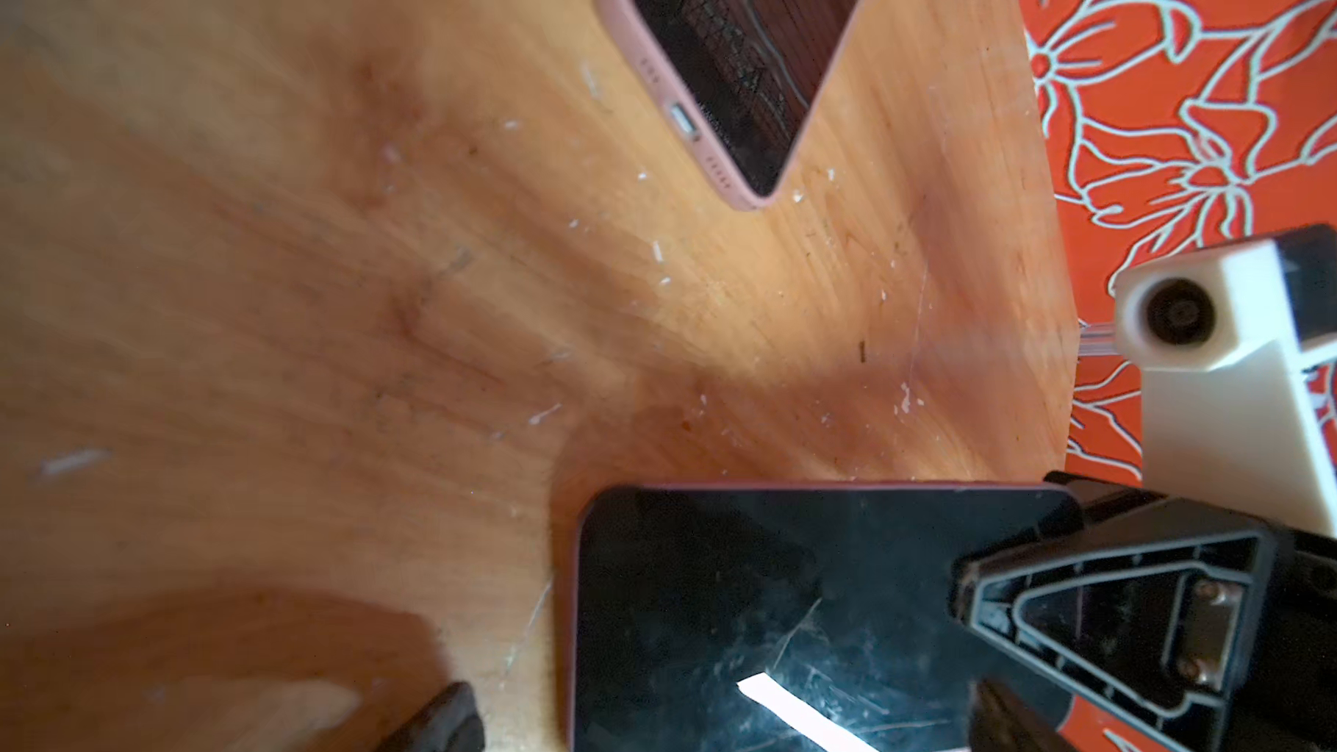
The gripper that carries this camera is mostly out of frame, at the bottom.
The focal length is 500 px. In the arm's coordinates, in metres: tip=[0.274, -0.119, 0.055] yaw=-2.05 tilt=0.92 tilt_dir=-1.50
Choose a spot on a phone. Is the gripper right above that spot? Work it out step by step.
Phone: at (728, 583)
Spot straight below the gripper: (615, 658)
Error right in the picture ≈ 0.023 m
Error up in the picture ≈ 0.013 m
Picture right, in the arm's axes = (cos(yaw), sin(yaw)) = (cos(-2.05), sin(-2.05)) = (-0.461, -0.887)
Picture up, in the arm's axes = (-sin(yaw), cos(yaw)) = (0.887, -0.461)
Move = error right × picture right + error up × picture up = 0.023 × (-0.461, -0.887) + 0.013 × (0.887, -0.461) = (0.001, -0.026) m
Target = tip + move = (0.274, -0.119) + (0.001, -0.026) = (0.275, -0.145) m
Length of the move = √(0.001² + (-0.026)²) = 0.026 m
Lined up (within 0.02 m)? 0.026 ≥ 0.02, so no
